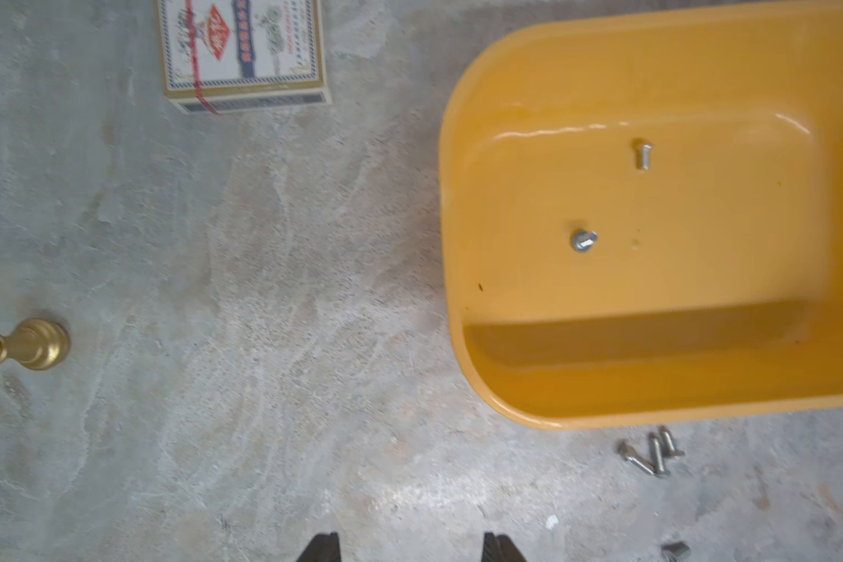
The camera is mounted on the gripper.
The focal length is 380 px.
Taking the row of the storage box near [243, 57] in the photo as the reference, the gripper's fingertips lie below it.
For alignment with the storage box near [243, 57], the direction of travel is left.
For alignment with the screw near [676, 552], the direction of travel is right.
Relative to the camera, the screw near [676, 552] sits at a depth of 238 millimeters.
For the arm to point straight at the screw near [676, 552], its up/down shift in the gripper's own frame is 135 millimeters down.
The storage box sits 199 millimeters from the camera.
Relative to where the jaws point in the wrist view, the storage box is 121 millimeters up.
